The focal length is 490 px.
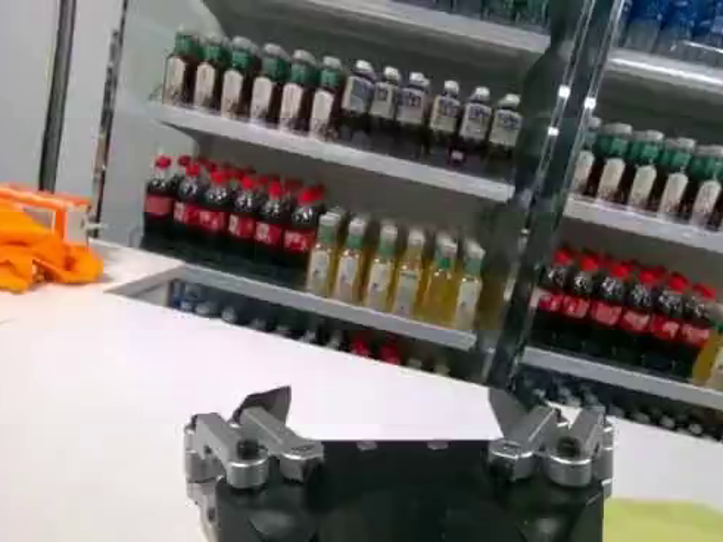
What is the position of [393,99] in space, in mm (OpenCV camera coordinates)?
(76, -399, 1136)

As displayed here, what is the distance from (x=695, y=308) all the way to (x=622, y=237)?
30.8 centimetres

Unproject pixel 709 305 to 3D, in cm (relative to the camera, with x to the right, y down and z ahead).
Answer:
(80.7, 8.0, 111.5)

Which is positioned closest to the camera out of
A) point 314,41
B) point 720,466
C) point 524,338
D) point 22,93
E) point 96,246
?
point 720,466

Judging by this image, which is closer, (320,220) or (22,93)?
(320,220)

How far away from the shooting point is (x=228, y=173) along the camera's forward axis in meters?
1.25

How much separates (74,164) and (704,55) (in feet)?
6.62

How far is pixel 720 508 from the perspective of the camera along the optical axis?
469 millimetres

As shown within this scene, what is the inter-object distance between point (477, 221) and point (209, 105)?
769mm

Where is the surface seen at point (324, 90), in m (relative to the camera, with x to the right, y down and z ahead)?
(-0.086, -0.423, 1.145)

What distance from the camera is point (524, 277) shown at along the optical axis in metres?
1.03

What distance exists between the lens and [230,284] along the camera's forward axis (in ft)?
3.80

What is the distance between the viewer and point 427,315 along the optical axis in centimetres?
117.2

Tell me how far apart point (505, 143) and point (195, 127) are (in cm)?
73.3

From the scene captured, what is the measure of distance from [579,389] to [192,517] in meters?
1.25

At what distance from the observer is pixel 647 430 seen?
2.048ft

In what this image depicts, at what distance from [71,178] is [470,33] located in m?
1.56

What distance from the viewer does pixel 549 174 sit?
1016mm

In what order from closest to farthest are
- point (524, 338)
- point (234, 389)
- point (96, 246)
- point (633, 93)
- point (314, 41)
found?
1. point (234, 389)
2. point (96, 246)
3. point (524, 338)
4. point (633, 93)
5. point (314, 41)

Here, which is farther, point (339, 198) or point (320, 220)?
point (339, 198)

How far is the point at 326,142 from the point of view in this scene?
3.718 ft

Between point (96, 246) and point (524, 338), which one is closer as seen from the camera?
point (96, 246)

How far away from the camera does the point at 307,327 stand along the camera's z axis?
1.37m
